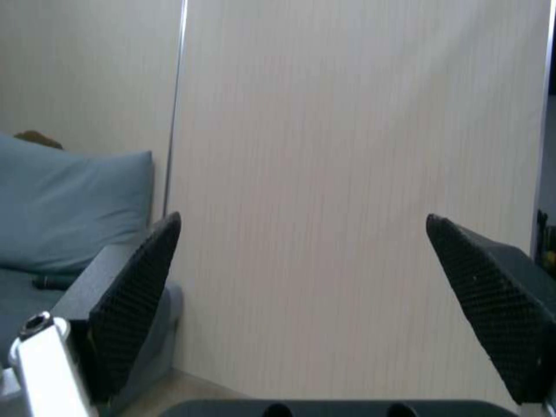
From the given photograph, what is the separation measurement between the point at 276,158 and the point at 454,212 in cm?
59.8

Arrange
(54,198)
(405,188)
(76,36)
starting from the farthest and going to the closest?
(76,36) → (54,198) → (405,188)

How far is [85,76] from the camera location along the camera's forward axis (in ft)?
4.314

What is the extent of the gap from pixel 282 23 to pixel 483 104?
69.2cm

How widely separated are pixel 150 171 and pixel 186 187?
180 mm

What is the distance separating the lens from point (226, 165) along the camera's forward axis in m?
1.102

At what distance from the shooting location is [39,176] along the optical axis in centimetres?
108.3

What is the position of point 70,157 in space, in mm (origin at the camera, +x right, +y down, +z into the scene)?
(-838, -154, 1144)

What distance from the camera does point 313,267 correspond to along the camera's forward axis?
3.270ft

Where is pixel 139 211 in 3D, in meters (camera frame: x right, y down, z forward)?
(-0.563, 0.011, 1.158)

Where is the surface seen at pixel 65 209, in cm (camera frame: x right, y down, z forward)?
(-79.6, 0.5, 106.0)

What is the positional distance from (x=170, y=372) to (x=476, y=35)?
1.406 meters

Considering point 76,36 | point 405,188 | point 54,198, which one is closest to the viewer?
point 405,188

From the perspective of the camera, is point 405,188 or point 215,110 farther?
point 215,110

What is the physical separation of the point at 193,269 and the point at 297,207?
0.471m

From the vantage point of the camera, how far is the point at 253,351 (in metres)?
1.061

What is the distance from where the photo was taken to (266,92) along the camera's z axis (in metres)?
1.055

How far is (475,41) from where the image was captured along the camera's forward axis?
2.797 feet

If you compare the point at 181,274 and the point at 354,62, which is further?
the point at 181,274

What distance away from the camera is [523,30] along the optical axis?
0.818m

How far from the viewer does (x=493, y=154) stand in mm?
834

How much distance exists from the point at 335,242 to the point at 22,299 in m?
0.925
